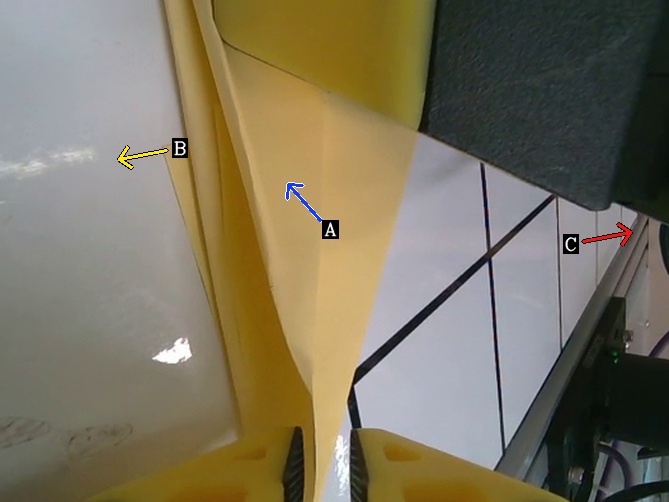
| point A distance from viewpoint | 109 millimeters |
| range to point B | 80 millimeters |
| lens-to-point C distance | 491 millimeters |
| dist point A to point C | 483 millimeters |
